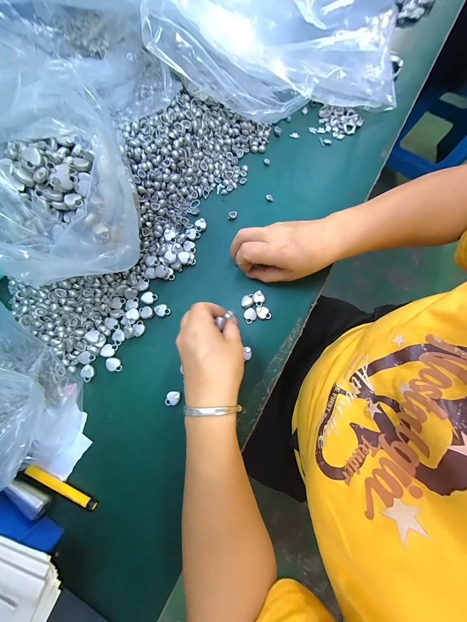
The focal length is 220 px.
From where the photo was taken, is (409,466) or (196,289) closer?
(409,466)

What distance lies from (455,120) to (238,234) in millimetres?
1354

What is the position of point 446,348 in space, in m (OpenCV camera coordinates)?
(0.176, 0.031, 0.183)

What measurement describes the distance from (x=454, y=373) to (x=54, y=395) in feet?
1.340

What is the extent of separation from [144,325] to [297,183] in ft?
0.989

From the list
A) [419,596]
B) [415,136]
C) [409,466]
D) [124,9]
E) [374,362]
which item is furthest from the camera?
[415,136]

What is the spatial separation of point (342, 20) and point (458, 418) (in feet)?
1.596

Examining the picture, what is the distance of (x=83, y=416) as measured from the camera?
0.271m

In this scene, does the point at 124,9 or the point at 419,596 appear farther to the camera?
the point at 124,9

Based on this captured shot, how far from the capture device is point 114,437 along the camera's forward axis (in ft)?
0.870

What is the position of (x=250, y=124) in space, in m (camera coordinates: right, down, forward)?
(0.026, -0.284, 0.335)

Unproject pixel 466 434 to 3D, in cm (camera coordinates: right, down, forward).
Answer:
(15.1, 8.1, 14.3)

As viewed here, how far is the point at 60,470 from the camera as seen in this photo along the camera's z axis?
0.256m

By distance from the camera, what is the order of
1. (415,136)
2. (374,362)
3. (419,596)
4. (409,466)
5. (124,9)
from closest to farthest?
(419,596)
(409,466)
(374,362)
(124,9)
(415,136)

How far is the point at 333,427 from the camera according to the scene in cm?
20.9

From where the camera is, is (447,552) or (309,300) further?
(309,300)

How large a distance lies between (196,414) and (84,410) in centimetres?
17.2

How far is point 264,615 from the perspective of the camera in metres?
0.156

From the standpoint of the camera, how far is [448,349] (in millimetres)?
181

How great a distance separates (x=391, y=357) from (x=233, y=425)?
161 mm

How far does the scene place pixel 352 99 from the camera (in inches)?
12.77

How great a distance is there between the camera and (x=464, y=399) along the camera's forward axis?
0.157m

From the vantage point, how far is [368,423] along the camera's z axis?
0.194m
